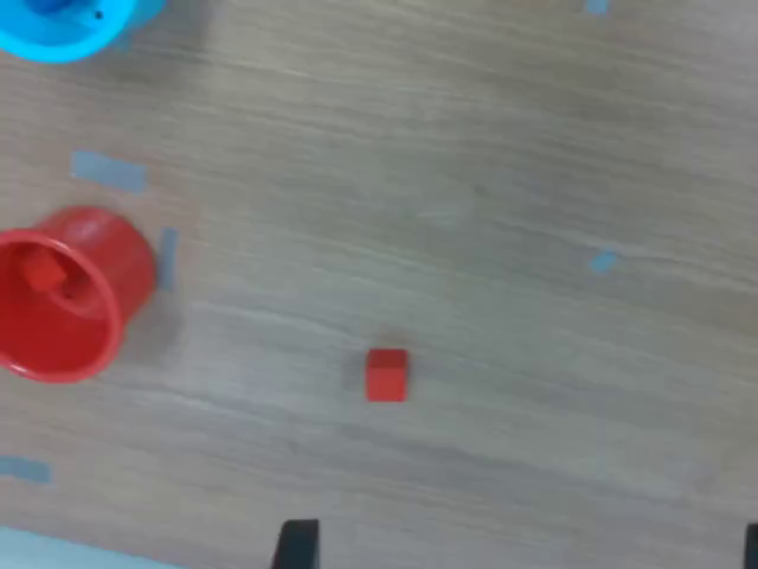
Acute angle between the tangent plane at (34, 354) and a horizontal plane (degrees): 86 deg
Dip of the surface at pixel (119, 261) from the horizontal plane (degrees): 82 deg
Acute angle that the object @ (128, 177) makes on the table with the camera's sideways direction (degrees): 15 deg
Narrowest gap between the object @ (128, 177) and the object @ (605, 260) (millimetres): 277mm
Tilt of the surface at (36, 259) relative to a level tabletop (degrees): 6 deg
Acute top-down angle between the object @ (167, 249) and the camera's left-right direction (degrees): 83 deg
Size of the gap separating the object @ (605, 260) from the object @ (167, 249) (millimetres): 257mm
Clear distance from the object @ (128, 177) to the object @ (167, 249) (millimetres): 26mm
